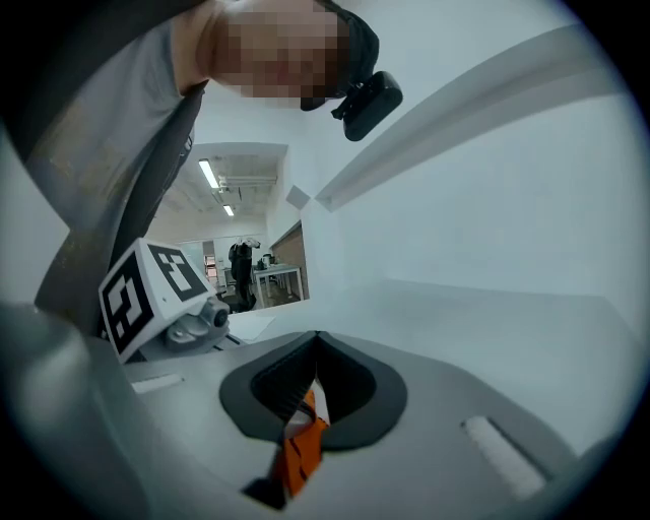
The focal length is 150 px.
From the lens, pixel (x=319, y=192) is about 131cm away.
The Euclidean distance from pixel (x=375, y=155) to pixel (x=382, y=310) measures 85cm.
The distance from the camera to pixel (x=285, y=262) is 392cm.
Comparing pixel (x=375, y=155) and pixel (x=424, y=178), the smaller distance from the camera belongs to pixel (x=424, y=178).
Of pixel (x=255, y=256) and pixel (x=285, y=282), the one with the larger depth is pixel (x=255, y=256).
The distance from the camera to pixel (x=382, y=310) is 49cm.
